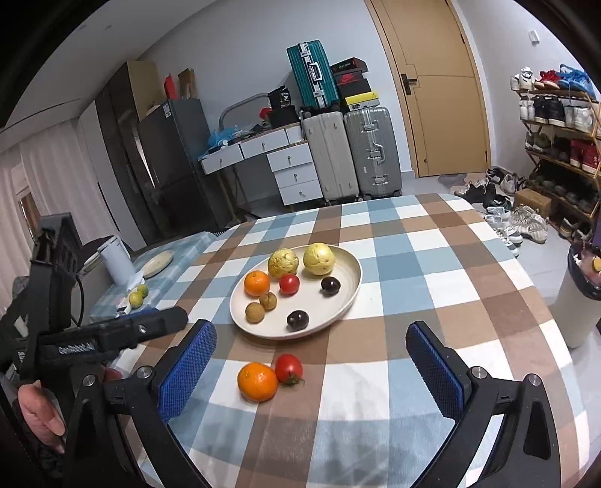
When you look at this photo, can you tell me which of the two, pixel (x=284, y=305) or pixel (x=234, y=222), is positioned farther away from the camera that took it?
pixel (x=234, y=222)

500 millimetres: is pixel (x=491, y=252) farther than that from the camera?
no

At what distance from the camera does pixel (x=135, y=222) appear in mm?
roughly 2528 millimetres

